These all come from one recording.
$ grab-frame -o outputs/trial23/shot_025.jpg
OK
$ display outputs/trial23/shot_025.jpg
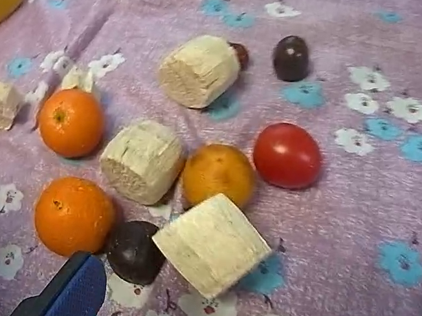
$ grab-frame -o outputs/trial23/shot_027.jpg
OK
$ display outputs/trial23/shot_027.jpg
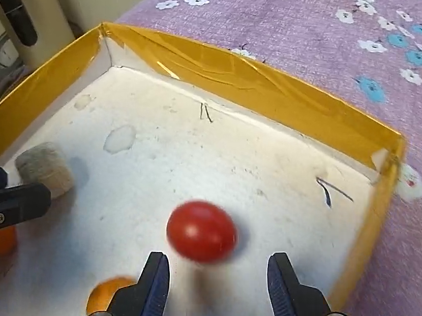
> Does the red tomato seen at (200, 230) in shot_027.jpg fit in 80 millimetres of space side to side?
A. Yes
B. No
A
